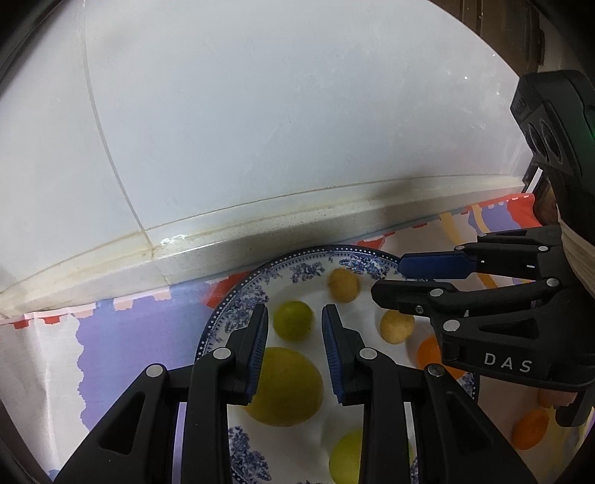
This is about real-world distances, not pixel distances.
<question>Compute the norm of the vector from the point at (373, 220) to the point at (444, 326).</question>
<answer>0.153 meters</answer>
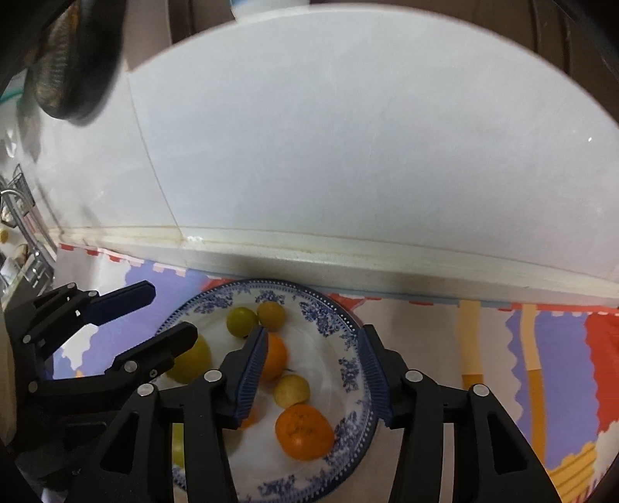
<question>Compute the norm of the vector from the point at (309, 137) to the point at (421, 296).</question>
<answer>0.174 meters</answer>
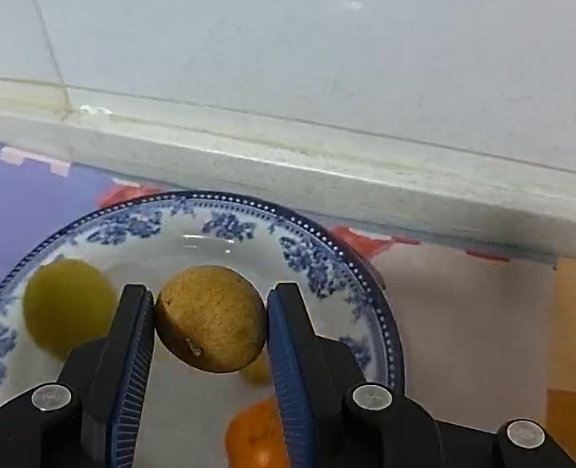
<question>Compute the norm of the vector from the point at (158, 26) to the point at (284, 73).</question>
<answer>0.069 meters</answer>
